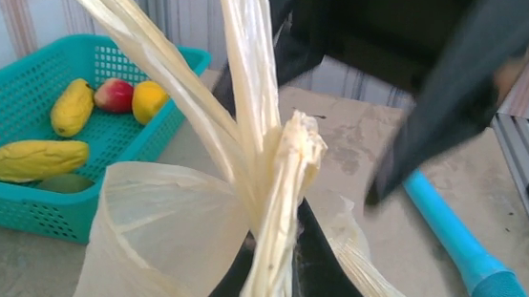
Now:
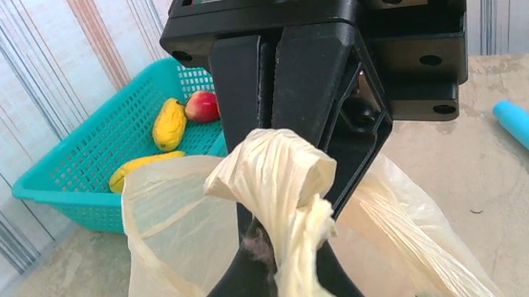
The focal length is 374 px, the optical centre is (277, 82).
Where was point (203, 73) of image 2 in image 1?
[124, 60]
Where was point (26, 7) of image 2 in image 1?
out of view
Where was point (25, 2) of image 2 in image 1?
out of view
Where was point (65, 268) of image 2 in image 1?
out of view
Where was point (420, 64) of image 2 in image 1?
moved
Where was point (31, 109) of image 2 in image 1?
out of view
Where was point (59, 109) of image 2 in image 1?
out of view
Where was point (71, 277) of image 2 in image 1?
out of view
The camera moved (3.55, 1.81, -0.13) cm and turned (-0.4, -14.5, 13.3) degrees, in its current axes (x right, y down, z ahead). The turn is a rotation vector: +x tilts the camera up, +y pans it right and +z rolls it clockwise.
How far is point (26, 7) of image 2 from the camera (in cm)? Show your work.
Same point in image 1: out of view, so can't triangulate
Depth ≈ 50.8 cm
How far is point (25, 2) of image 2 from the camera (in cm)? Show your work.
Same point in image 1: out of view, so can't triangulate
Depth ≈ 50.7 cm
